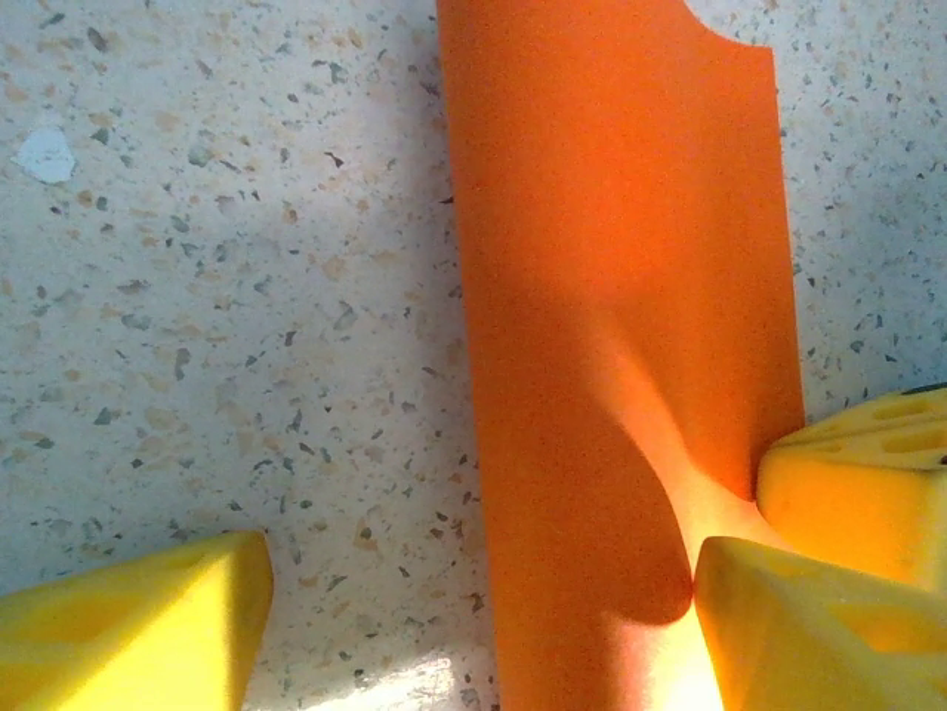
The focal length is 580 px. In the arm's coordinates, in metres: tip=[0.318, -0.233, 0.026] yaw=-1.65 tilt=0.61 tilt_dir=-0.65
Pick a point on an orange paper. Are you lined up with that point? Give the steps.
Orange paper: pixel (619, 200)
Where the gripper would land if it went straight down: (453, 541)
Gap right in the picture ≈ 0.024 m
Gap up in the picture ≈ 0.062 m
Picture right, in the arm's axes = (cos(yaw), sin(yaw)) = (cos(-1.65), sin(-1.65)) = (-0.079, -0.997)
Picture up, in the arm's axes = (-sin(yaw), cos(yaw)) = (0.997, -0.079)
Move = gap right * picture right + gap up * picture up = 0.024 * (-0.079, -0.997) + 0.062 * (0.997, -0.079) = (0.060, -0.029) m
Goal = tip + move = (0.318, -0.233) + (0.060, -0.029) = (0.378, -0.262) m
Length of the move = sqrt(0.060^2 + (-0.029)^2) = 0.067 m
Lined up (within 0.02 m)? 0.067 >= 0.02, so no
